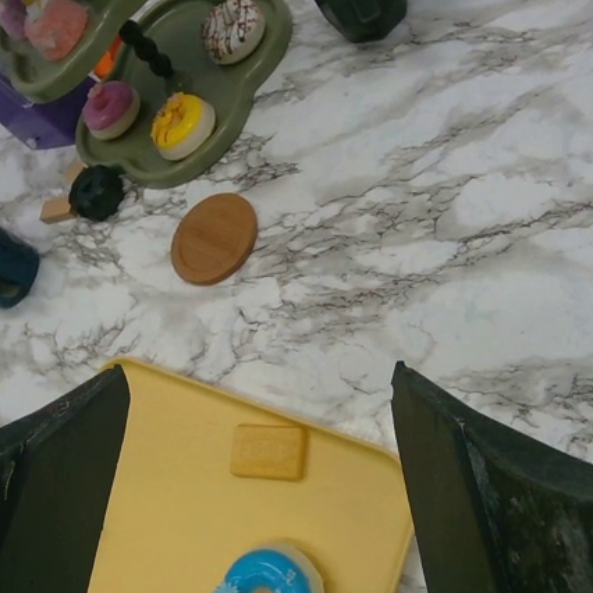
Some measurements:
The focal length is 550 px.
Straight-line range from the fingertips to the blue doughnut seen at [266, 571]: 23 cm.
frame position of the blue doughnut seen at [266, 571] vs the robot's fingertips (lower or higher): Lower.
